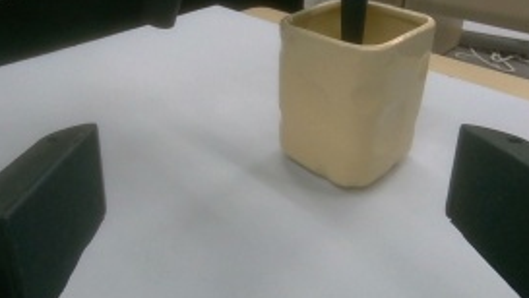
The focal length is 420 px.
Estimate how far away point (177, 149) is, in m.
0.35
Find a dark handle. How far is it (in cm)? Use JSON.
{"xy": [353, 4], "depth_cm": 27.0}
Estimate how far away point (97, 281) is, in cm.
23.9
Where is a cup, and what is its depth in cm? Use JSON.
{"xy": [353, 89], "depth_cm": 25.2}
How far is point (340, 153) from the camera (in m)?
0.28
